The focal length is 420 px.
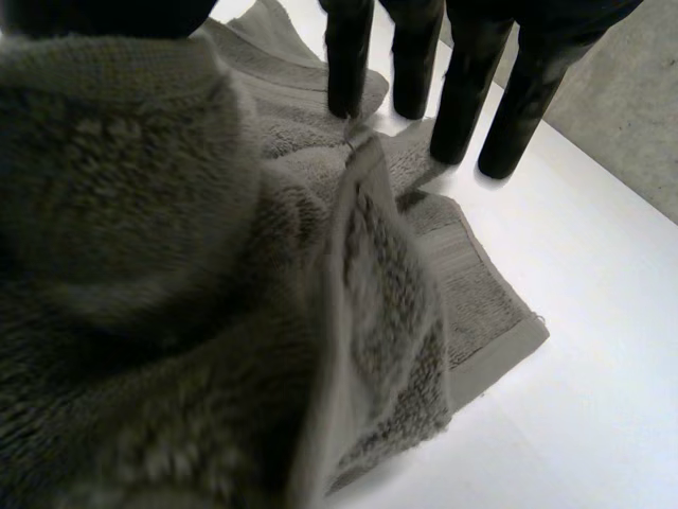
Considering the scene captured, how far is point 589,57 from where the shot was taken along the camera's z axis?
0.629m

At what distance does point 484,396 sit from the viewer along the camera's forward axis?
241mm

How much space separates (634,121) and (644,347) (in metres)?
0.427

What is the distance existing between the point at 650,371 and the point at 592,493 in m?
0.141

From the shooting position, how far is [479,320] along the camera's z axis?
0.275 m

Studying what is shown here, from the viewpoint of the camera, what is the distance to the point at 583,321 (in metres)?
0.326

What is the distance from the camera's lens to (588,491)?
22.1 cm

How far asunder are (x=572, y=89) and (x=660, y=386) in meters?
0.520

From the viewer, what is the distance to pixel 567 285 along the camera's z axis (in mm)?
359

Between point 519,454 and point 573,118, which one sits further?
point 573,118

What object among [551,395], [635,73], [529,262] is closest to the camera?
[551,395]

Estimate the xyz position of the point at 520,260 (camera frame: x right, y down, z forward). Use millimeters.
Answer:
(162, 8, 364)

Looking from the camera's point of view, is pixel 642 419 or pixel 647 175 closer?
pixel 642 419

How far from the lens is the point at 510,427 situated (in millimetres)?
230

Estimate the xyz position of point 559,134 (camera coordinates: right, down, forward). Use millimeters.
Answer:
(369, -192, 681)

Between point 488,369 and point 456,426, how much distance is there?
47 millimetres

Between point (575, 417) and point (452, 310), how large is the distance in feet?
0.315

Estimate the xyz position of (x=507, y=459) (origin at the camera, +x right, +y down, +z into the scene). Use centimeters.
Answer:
(9.0, 10.9, 21.7)

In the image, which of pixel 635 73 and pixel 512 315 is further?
pixel 635 73

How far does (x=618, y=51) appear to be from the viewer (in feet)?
1.976

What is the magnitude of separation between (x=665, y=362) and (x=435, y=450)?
0.795 feet

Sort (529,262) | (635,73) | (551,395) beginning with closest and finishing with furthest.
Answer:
(551,395)
(529,262)
(635,73)

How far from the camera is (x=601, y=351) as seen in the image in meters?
0.306
